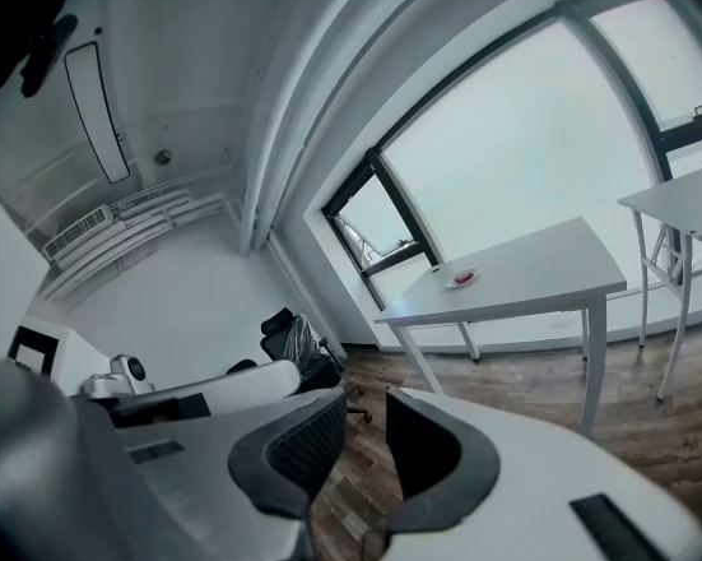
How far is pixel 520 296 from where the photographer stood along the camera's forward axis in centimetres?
37.0

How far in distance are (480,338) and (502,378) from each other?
0.372 meters

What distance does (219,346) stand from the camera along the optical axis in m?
2.131

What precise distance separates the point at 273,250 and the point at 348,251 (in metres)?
1.027

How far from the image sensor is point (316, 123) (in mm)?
1119

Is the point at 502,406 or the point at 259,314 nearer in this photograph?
the point at 502,406

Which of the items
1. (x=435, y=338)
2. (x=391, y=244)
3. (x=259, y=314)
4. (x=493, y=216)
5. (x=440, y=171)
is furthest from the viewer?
(x=259, y=314)

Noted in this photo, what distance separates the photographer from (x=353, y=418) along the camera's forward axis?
131.6cm

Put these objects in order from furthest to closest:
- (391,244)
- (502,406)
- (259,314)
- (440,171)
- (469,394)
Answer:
(259,314), (391,244), (440,171), (469,394), (502,406)

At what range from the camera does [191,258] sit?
7.123 ft

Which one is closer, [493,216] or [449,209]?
[493,216]

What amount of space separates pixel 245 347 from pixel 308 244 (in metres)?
1.578

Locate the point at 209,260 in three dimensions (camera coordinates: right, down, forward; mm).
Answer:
(-1903, -284, 2294)

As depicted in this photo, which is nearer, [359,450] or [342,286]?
[359,450]

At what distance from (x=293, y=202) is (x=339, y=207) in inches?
20.20

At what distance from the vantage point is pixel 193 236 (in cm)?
221.9

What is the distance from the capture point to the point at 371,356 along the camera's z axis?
2.169m

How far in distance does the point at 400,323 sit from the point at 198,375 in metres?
2.596

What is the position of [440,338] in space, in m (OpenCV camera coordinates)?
(0.771, 0.500, 1.520)

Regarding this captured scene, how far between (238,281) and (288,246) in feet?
2.716

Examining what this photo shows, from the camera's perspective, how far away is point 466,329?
114.4 centimetres

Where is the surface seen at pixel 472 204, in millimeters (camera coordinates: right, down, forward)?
(798, -518, 1109)

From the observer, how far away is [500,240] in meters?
1.070
